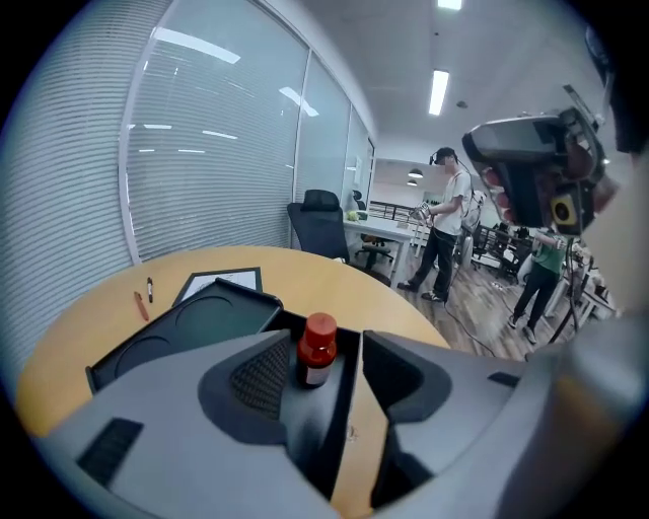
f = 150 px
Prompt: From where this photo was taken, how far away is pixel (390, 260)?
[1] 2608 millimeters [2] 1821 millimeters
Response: 1

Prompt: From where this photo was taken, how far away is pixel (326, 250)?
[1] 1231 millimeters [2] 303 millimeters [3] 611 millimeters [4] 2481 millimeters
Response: 1

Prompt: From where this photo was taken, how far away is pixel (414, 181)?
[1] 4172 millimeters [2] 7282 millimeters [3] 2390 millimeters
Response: 1

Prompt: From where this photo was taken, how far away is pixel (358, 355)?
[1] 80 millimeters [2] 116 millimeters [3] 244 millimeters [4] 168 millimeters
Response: 4

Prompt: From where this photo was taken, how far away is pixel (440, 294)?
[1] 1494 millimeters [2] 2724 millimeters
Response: 1

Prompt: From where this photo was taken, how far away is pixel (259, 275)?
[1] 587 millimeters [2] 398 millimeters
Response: 2

